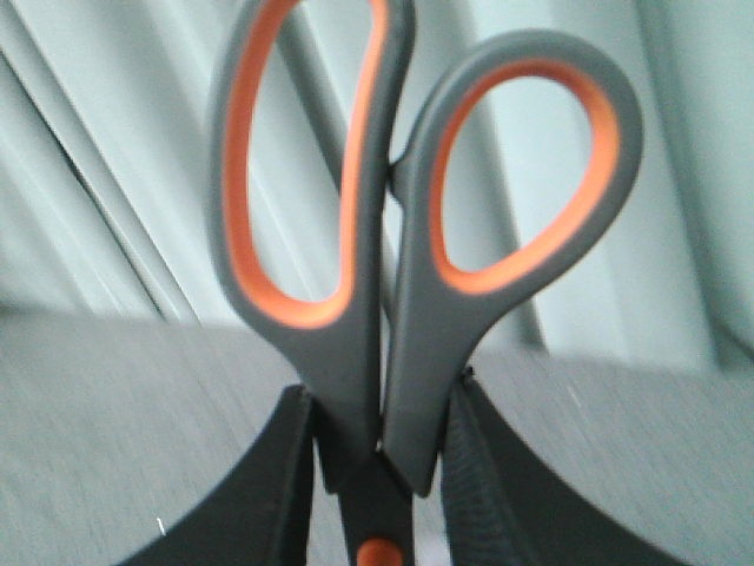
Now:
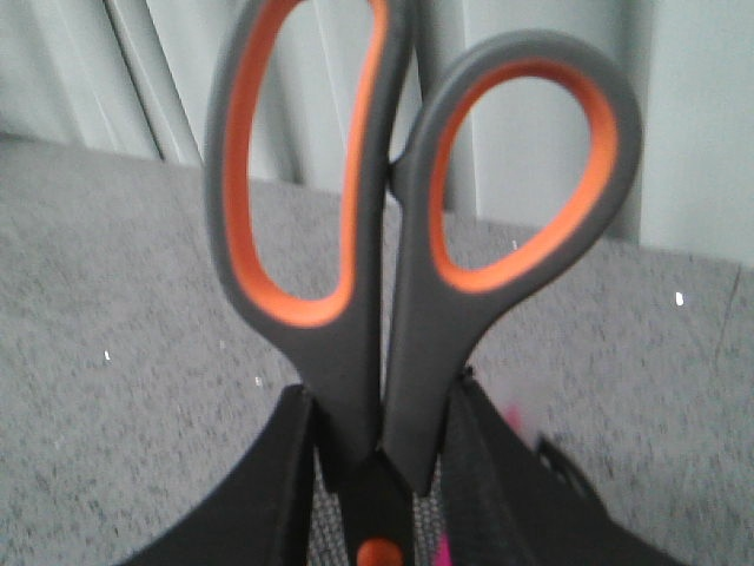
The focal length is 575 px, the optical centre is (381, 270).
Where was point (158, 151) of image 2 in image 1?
[160, 315]
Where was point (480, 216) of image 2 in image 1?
hidden
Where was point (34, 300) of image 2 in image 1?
[89, 480]
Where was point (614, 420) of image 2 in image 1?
hidden
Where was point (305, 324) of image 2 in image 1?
moved
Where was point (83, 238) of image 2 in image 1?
[114, 413]
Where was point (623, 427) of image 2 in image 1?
hidden
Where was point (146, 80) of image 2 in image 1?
[143, 264]
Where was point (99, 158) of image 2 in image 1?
[108, 326]
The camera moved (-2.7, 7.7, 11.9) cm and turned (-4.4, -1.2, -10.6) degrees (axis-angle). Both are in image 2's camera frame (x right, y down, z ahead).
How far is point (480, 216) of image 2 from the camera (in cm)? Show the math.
In image 1: hidden, so can't triangulate
Depth ≈ 44.3 cm
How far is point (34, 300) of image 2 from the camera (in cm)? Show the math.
In image 1: (89, 480)
Lens distortion: small
Without the rotation = (89, 480) rotated by (4.4, 1.2, 10.6) degrees = (81, 376)
Parallax in y = 376 - 300 = 76 px
Pixels from centre = 376 - 270 = 106 px
Depth = (focal length · move down - pixels from centre · move ahead) / parallax = (575 · 7.7 - 106 · 11.9) / 76 = (4427.5 - 1261.4) / 76 = 3166.1 / 76 = 41.7 cm
